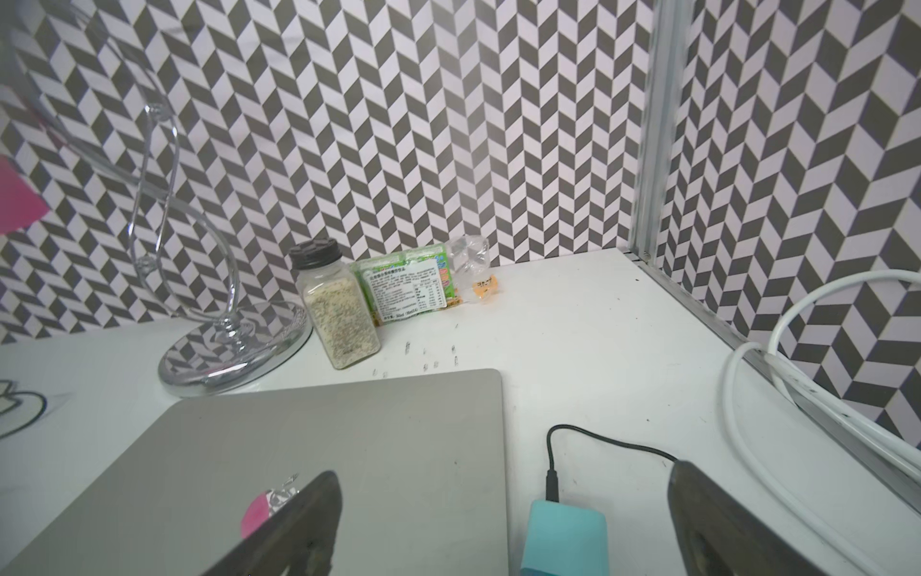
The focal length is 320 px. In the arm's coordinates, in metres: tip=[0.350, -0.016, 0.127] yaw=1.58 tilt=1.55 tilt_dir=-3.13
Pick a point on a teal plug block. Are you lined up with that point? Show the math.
Teal plug block: pixel (565, 538)
Spot straight below the gripper: below the image
Gap right in the image ≈ 0.036 m
Gap up in the image ≈ 0.031 m
Image right, in the arm's axes = (cos(yaw), sin(yaw)) = (cos(1.58), sin(1.58)) = (-0.009, 1.000)
Image up, in the arm's axes = (-sin(yaw), cos(yaw)) = (-1.000, -0.009)
Move = gap right × image right + gap up × image up = 0.036 × (-0.009, 1.000) + 0.031 × (-1.000, -0.009) = (-0.031, 0.036) m
New position = tip + move = (0.350, -0.016) + (-0.031, 0.036) = (0.319, 0.020) m
Distance to move = √((-0.031)² + 0.036²) = 0.048 m
Lined up (within 0.02 m)? 0.048 ≥ 0.02, so no
